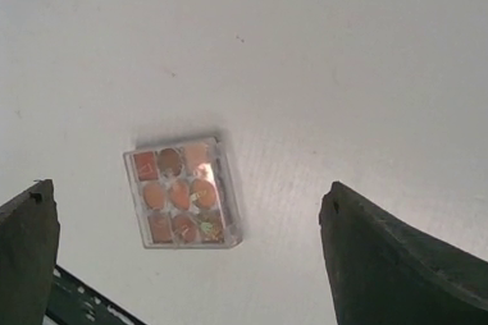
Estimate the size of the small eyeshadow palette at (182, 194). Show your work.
Real span ≈ 6.5 cm
Edge pixels: (172, 145), (194, 248)
Apparent span = √((194 - 172)² + (248 - 145)²) = 105 px
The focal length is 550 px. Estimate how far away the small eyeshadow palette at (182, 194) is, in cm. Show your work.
Distance from the camera = focal length × real span / apparent span = 550 × 6.5 / 105 = 34.0 cm
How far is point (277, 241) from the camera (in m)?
0.309
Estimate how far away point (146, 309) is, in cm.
38.4
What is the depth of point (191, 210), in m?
0.337
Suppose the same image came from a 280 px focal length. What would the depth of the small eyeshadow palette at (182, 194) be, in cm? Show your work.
Distance from the camera = focal length × real span / apparent span = 280 × 6.5 / 105 = 17.3 cm
